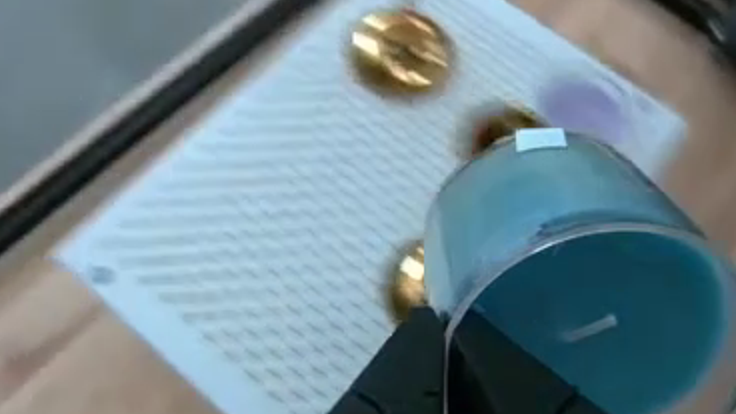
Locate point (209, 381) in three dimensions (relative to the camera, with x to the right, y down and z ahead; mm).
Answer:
(-82, 90, 332)

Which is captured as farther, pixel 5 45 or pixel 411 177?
pixel 5 45

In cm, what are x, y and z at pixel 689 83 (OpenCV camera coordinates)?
(30.7, -11.8, 61.6)

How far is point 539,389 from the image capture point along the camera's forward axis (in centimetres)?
7.5

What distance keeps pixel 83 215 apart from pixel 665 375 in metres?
0.511

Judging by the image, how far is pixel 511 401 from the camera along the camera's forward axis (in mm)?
72

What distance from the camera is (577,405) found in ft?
0.231

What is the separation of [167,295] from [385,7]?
236 mm

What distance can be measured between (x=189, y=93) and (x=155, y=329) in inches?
11.38

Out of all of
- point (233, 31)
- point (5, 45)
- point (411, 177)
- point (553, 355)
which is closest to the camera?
point (553, 355)

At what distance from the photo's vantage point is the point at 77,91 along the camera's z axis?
1633mm

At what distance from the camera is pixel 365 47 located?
0.419m

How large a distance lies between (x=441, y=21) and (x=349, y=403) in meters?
0.397

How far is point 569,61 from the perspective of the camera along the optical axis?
0.428m

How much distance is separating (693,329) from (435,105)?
31.3cm

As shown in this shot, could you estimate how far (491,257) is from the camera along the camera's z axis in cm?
10.3

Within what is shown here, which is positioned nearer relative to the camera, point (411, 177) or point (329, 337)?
point (329, 337)

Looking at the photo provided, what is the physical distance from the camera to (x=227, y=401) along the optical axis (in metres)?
0.328

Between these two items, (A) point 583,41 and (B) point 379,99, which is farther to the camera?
(A) point 583,41

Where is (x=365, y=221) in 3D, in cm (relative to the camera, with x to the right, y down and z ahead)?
(-0.2, 0.8, 37.5)

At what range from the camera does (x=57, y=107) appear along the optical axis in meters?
1.611

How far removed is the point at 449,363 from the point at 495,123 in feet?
1.091

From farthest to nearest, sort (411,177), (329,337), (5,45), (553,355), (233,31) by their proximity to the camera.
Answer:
(5,45)
(233,31)
(411,177)
(329,337)
(553,355)
